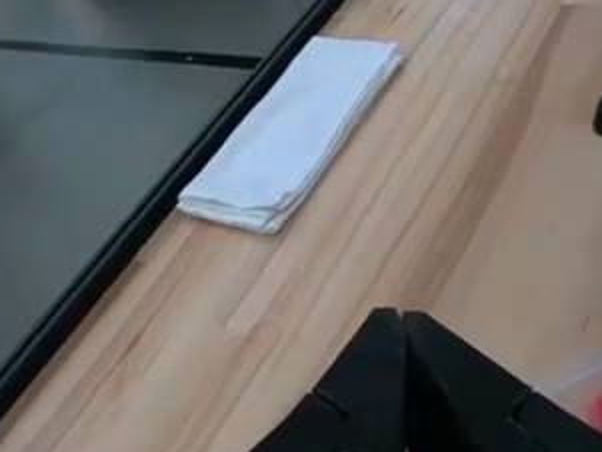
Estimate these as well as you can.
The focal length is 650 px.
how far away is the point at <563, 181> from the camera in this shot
45.1 centimeters.
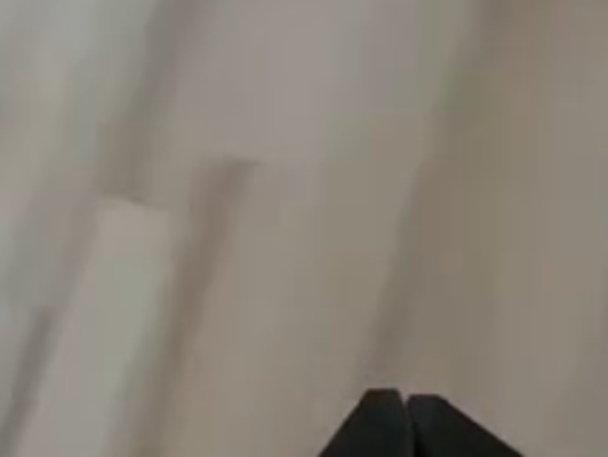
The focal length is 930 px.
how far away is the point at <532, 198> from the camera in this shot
28.0 centimeters.
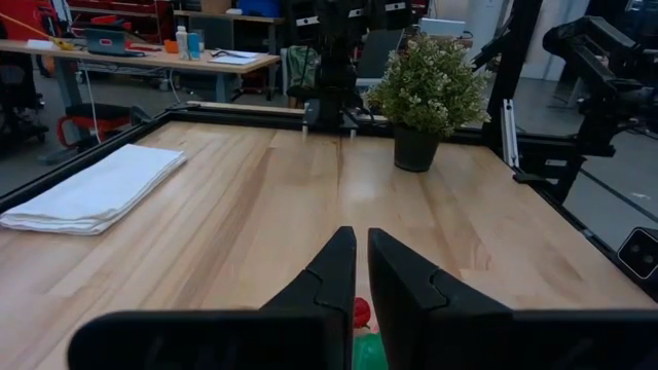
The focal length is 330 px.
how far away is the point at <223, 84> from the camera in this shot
217.2 centimeters.
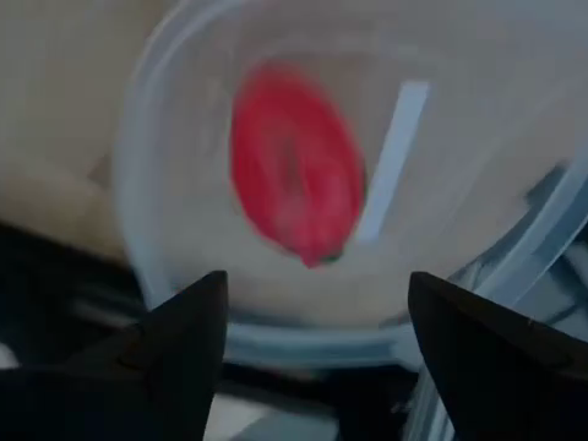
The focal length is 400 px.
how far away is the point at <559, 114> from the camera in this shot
19.0 centimeters.
